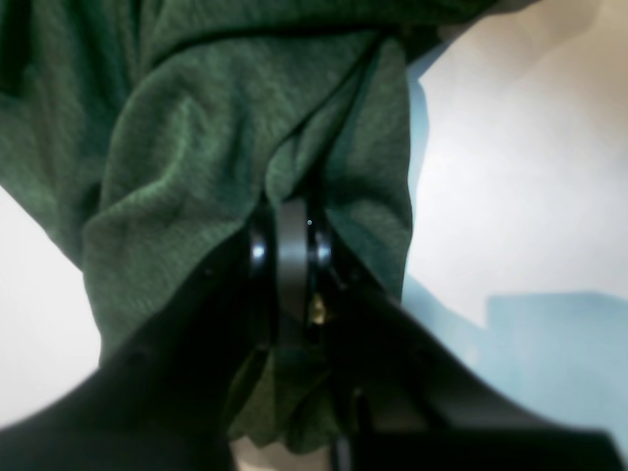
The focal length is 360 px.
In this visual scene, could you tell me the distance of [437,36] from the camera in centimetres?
11.4

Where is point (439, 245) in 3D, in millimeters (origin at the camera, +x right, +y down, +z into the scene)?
(41, 3, 120)

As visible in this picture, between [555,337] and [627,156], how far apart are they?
2.13 inches

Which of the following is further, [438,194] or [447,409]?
[438,194]

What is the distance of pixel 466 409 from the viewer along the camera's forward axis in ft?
0.177

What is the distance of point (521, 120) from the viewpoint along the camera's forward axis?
0.358 ft

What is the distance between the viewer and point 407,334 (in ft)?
0.223

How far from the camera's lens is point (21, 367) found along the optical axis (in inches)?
6.60

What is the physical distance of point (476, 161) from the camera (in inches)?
4.49

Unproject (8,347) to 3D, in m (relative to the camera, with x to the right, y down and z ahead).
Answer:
(-0.158, 0.058, 0.170)

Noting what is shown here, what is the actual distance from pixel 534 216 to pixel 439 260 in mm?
30

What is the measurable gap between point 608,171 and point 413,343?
8.2 centimetres

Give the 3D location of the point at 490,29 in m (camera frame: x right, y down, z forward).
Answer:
(0.052, -0.061, 0.109)

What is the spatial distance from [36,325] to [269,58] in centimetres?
16.9

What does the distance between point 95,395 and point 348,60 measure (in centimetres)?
9.8

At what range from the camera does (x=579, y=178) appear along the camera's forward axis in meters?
0.105

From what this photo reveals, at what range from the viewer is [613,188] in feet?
0.338

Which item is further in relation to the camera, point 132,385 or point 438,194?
point 438,194

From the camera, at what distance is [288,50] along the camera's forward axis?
0.327ft

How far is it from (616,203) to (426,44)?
0.071 m
